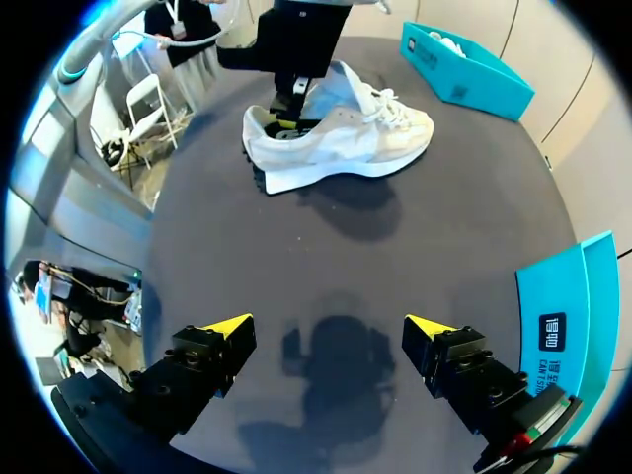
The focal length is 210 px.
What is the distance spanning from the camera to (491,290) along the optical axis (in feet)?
0.751

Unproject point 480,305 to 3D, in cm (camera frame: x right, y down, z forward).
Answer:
(21.0, 8.7, 22.5)

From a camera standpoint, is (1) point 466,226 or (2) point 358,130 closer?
(2) point 358,130

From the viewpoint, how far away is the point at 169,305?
0.810 ft

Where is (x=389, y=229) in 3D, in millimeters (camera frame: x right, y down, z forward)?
(79, -18, 266)

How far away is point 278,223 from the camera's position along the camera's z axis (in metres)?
0.278

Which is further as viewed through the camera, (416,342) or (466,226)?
(466,226)

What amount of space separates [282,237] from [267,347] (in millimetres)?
145

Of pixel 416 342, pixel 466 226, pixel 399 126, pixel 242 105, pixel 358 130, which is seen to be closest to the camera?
pixel 416 342

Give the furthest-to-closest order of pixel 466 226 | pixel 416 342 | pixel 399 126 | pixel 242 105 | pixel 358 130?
1. pixel 242 105
2. pixel 466 226
3. pixel 399 126
4. pixel 358 130
5. pixel 416 342

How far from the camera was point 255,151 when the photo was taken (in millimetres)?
226

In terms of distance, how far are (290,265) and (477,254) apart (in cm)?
26.5

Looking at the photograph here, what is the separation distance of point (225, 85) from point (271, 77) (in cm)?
16.0

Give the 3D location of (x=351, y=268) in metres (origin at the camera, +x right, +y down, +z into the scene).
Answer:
(0.026, 0.031, 0.253)

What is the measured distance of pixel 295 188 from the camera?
0.293 meters

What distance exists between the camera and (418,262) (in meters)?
0.250

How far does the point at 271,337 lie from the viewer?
0.231 meters

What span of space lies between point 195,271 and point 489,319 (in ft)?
1.434

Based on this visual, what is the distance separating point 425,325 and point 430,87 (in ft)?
1.889

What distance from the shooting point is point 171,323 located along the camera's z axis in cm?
23.8

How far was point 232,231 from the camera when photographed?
27.9cm

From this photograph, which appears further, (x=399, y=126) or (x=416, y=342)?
(x=399, y=126)

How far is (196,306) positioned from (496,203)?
50.9 centimetres
